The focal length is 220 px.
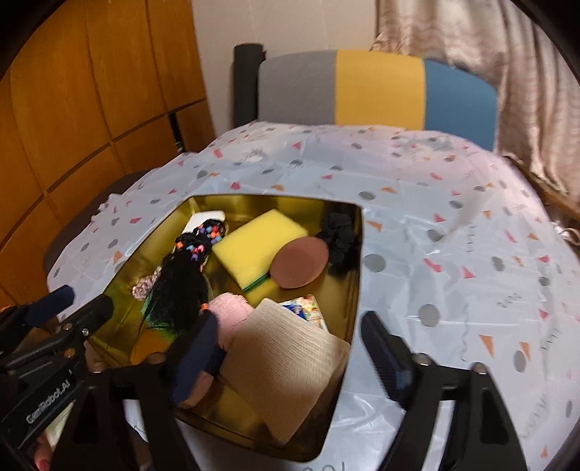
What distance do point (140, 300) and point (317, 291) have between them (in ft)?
0.770

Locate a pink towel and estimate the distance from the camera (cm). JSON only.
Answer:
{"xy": [230, 313], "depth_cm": 19.1}

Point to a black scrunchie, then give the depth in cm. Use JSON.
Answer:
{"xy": [337, 234], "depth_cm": 24.6}

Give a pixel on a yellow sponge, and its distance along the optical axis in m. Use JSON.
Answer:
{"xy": [259, 243], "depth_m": 0.255}

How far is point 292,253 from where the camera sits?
22.9 cm

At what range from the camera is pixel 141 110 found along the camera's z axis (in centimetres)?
74.8

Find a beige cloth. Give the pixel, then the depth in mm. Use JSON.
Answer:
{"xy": [286, 366], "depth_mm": 138}

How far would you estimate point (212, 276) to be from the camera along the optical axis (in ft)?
0.892

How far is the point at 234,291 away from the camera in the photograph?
253 millimetres

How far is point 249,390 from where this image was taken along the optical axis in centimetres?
14.4

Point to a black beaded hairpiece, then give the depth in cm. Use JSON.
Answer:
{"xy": [181, 279], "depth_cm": 18.8}

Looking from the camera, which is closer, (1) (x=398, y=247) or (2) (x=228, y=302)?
(2) (x=228, y=302)

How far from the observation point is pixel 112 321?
20.9 cm

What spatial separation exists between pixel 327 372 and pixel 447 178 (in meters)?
0.545

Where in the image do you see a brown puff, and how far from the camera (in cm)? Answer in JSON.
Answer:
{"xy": [300, 263], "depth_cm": 22.6}

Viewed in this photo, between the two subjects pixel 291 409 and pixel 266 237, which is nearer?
pixel 291 409

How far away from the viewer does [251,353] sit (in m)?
0.161

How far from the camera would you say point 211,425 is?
5.72 inches

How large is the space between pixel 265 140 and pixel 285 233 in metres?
0.430

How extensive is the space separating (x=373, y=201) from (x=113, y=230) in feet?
1.848

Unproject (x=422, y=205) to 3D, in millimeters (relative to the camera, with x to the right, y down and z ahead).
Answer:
(249, -88, 352)

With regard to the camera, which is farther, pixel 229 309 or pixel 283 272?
pixel 283 272

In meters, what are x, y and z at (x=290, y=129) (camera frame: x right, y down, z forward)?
(0.009, -0.438, 0.705)
